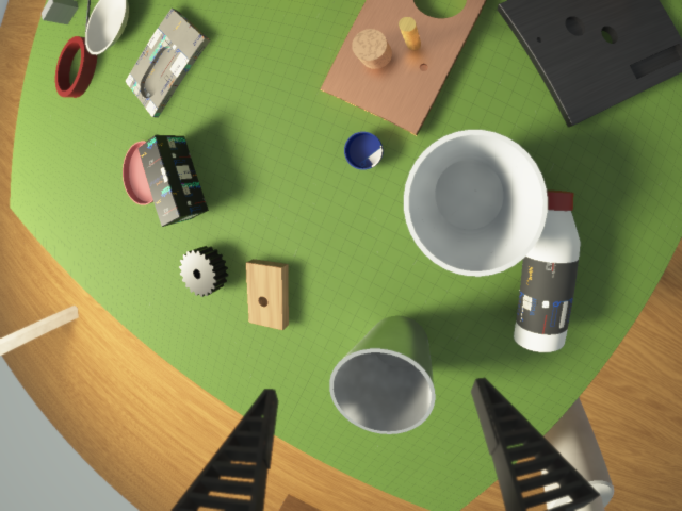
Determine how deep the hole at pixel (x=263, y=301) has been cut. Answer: approximately 0.3in
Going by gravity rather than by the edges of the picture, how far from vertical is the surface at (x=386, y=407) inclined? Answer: approximately 9 deg
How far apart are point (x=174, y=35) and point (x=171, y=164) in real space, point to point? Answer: approximately 6.0in
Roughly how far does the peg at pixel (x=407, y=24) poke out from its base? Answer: approximately 1.7in
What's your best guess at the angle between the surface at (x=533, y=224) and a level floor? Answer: approximately 79 deg
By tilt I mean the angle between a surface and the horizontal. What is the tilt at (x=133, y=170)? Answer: approximately 2 deg
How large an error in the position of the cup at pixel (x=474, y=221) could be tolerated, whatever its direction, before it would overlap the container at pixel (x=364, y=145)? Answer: approximately 1.7in
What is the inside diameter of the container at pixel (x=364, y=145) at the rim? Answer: approximately 1.2in
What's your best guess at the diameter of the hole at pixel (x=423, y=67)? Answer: approximately 0.3in
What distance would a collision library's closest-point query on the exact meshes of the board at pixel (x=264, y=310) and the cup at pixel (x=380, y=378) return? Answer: approximately 3.3in
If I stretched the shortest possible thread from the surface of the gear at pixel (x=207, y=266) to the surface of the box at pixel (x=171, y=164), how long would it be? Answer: approximately 1.3in
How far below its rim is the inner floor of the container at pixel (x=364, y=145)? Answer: approximately 0.4in
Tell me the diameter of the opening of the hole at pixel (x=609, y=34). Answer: approximately 0.6in
